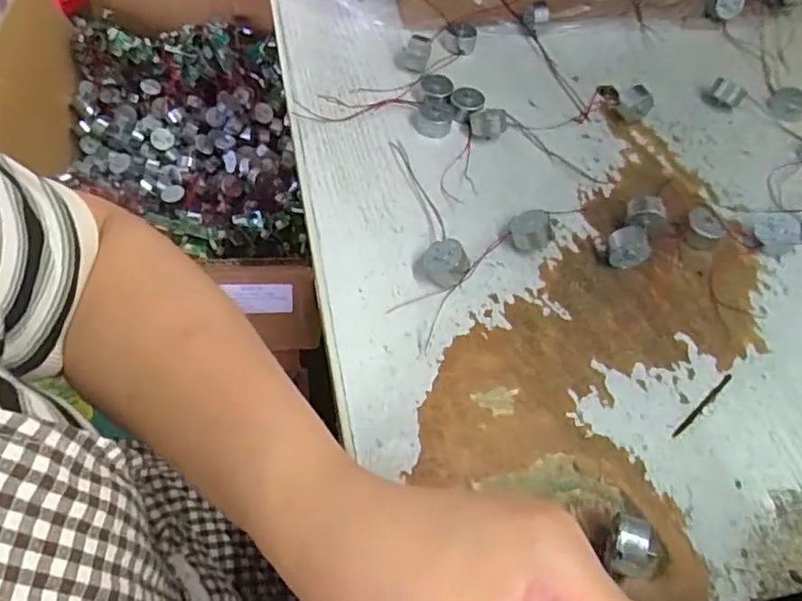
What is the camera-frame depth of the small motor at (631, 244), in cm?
34.1
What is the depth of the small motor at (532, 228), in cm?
34.7
